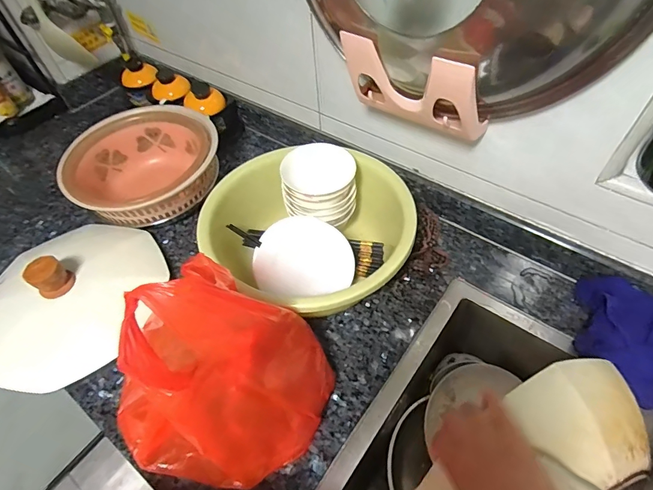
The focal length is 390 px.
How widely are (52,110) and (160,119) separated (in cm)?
39.2

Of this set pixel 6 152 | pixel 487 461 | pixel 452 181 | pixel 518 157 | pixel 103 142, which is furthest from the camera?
pixel 6 152

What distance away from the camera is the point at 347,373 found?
22.20 inches

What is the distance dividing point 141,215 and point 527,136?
62.4cm

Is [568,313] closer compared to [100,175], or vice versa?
[568,313]

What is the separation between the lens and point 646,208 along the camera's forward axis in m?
0.507

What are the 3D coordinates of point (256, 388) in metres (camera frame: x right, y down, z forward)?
(-0.074, 0.153, 0.420)

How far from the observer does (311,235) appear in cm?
61.8

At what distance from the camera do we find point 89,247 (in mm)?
693

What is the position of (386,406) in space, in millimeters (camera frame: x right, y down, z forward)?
(83, 220, 533)

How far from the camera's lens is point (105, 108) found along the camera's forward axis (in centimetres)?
107.0

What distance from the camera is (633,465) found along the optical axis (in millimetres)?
388

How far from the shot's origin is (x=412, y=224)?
1.829 ft

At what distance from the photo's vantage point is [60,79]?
0.964m

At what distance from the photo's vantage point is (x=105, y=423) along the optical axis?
1.774ft

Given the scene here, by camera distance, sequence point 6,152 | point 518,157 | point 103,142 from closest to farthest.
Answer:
1. point 518,157
2. point 103,142
3. point 6,152

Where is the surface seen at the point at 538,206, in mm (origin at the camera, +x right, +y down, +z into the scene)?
(330, -60, 606)

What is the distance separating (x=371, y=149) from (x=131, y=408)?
0.564 meters

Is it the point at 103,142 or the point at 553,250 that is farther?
the point at 103,142

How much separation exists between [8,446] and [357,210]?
42.93 inches

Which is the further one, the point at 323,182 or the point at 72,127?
the point at 72,127

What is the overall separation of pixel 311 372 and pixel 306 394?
2.6 centimetres

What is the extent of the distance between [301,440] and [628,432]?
35.1cm
